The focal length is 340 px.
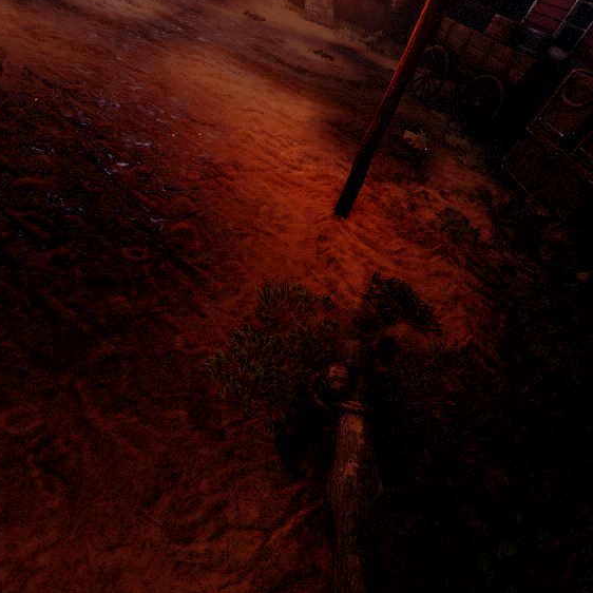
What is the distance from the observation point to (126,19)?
256 inches

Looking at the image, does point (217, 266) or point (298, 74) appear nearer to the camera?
point (217, 266)

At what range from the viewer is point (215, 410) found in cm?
214

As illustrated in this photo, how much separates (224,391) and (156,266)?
1.25 m

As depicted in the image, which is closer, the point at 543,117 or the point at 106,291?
the point at 106,291

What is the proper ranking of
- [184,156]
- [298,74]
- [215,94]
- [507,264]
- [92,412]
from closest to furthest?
[92,412]
[184,156]
[507,264]
[215,94]
[298,74]

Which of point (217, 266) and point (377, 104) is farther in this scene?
point (377, 104)

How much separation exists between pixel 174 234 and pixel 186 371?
1.38 metres

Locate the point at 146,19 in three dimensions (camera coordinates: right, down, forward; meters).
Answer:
(-3.20, -5.90, 6.86)

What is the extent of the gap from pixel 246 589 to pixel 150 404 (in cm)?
106

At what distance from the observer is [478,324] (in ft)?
11.2

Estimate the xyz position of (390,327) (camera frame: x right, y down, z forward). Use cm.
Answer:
(84, 27, 303)

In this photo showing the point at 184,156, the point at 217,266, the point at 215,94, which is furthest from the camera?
the point at 215,94

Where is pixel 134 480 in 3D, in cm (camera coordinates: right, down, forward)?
(-85, 96, 179)

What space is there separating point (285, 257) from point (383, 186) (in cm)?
236

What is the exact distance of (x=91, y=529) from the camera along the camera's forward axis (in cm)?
162

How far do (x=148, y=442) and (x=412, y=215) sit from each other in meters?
3.93

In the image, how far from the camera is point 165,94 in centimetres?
483

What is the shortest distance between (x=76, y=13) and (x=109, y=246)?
21.0 feet

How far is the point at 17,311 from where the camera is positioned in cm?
218

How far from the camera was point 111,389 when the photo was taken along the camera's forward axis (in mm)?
2046

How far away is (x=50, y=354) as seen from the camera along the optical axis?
81.4 inches

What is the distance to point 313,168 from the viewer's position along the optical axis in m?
4.55
